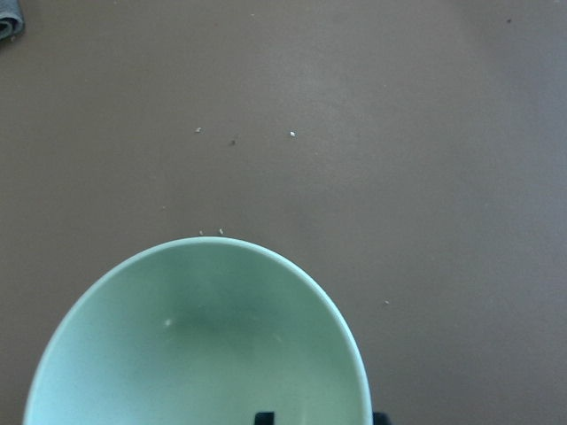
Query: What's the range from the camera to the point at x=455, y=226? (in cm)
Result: 21.5 centimetres
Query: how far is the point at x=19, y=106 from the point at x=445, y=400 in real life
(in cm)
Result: 33.8 centimetres
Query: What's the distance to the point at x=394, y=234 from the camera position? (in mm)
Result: 219 millimetres
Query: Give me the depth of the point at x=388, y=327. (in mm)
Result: 204 millimetres
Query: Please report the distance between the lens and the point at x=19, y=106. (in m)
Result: 0.304 metres
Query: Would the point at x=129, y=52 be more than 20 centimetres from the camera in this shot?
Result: yes
